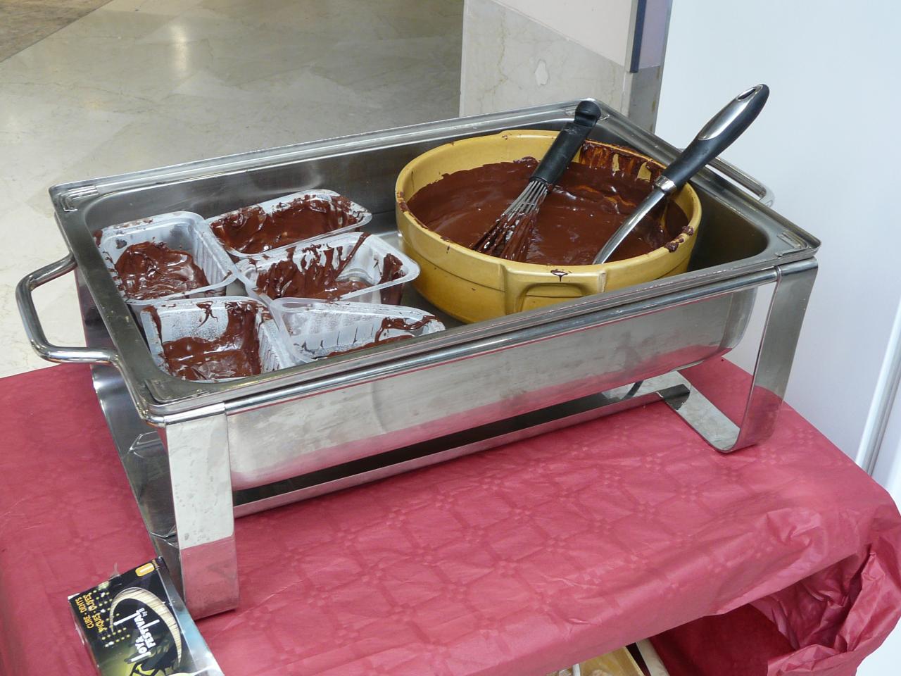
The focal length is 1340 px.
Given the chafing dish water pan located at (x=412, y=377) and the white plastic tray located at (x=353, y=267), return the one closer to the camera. the chafing dish water pan
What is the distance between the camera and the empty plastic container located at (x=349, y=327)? 102.9 centimeters
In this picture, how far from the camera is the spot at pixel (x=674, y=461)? 108.7 centimeters
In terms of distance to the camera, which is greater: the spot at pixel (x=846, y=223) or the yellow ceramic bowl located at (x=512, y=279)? the spot at pixel (x=846, y=223)
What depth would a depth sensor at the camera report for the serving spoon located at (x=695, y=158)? 109.1 centimeters
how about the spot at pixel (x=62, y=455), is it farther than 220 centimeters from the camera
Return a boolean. false
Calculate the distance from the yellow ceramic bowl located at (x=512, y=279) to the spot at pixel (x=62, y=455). 38.5 centimeters
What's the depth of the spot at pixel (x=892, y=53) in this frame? 112.2 centimeters
